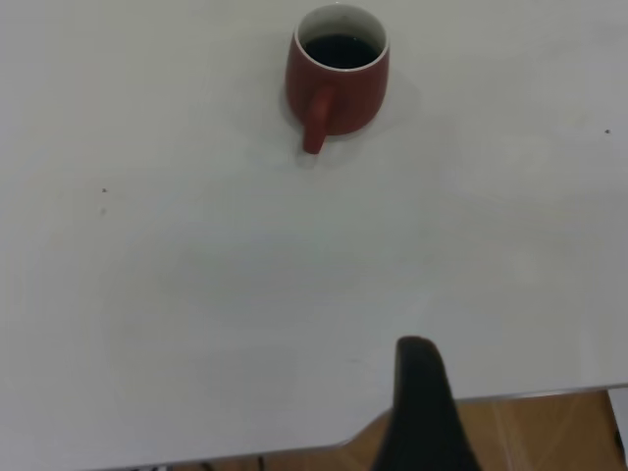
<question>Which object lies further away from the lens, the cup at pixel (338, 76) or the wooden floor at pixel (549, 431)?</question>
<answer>the wooden floor</answer>
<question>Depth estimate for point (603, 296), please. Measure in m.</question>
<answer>0.507 m</answer>
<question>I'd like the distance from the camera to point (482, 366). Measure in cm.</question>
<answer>47.7 cm</answer>
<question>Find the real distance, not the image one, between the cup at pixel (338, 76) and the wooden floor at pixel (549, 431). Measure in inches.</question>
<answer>47.8 in</answer>
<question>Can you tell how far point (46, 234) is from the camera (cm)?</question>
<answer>51.3 cm</answer>
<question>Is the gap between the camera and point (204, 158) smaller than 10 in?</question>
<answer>no</answer>
